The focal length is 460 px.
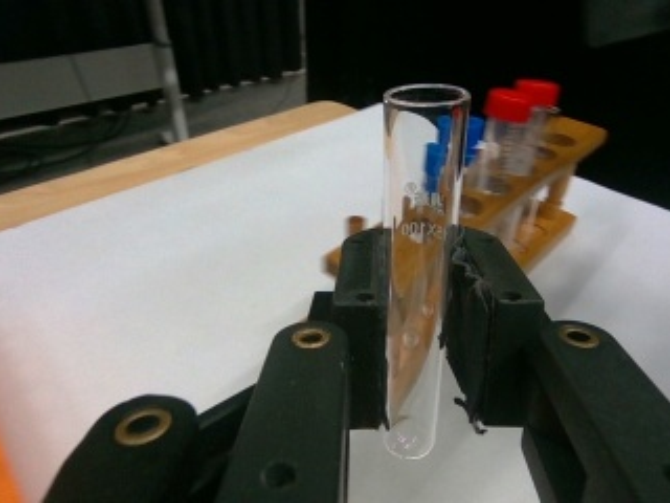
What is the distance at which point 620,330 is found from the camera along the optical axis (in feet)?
0.876

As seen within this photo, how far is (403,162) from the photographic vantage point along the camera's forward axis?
0.068 meters

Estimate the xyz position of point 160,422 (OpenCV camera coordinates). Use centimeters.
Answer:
(-2.4, 2.3, 6.4)

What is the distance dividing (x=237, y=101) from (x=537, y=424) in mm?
2370

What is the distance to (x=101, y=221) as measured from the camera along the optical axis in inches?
14.05

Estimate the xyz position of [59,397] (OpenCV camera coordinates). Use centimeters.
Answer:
(-13.5, 7.2, 23.5)

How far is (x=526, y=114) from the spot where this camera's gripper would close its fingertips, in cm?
14.2

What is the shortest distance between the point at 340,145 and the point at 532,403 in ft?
1.374

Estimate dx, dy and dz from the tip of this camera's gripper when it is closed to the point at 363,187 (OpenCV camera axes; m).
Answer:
(0.006, -0.064, 0.291)

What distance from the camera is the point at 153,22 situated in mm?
1544

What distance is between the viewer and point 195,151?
1.634 feet

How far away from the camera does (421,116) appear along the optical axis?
64 millimetres

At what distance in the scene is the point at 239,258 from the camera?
0.322 m

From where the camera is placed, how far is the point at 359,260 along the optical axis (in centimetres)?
8.9

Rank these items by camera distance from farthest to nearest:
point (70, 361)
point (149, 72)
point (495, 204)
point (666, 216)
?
point (149, 72) > point (666, 216) > point (70, 361) > point (495, 204)

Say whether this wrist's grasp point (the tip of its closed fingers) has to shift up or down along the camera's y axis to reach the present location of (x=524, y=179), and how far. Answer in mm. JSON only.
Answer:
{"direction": "up", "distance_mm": 48}

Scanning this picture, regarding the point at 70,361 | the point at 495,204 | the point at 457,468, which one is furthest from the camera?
the point at 70,361

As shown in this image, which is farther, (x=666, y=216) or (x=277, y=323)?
(x=666, y=216)

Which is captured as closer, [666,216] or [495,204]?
[495,204]

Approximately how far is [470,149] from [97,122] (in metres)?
2.167

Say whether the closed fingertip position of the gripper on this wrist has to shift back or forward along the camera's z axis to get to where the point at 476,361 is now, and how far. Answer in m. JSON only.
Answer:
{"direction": "back", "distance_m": 0.032}

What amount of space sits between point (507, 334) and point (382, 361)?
0.023 meters

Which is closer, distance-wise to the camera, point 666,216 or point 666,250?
point 666,250

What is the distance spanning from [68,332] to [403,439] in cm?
23.9

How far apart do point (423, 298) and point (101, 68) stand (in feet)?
5.887

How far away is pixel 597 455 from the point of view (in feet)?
0.163

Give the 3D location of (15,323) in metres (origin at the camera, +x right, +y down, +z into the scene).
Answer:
(-0.181, 0.041, 0.274)
